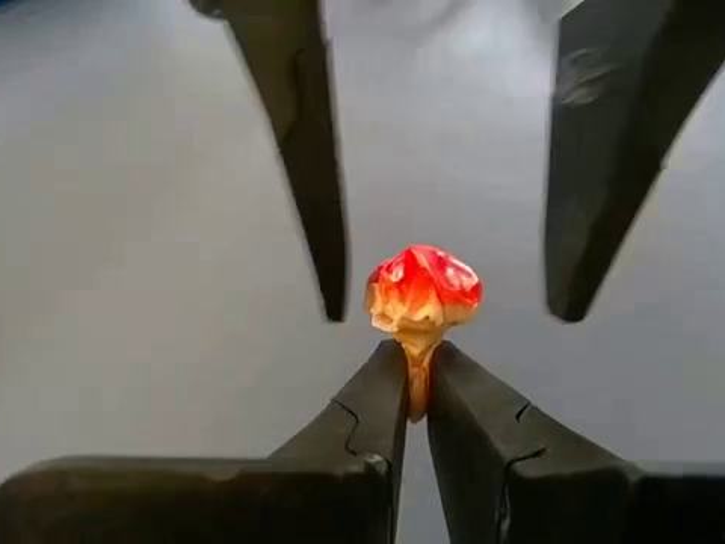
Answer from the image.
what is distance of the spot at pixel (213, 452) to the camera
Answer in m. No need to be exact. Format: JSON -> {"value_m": 0.19}
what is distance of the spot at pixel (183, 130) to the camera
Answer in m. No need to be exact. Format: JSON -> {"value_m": 0.27}
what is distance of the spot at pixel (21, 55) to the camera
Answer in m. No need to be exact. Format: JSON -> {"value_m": 0.30}
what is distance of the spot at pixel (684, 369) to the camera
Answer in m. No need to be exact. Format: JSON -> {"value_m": 0.22}
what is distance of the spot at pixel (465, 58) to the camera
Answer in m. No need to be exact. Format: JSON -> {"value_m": 0.32}
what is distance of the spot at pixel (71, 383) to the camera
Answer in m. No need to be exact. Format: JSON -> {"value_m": 0.20}
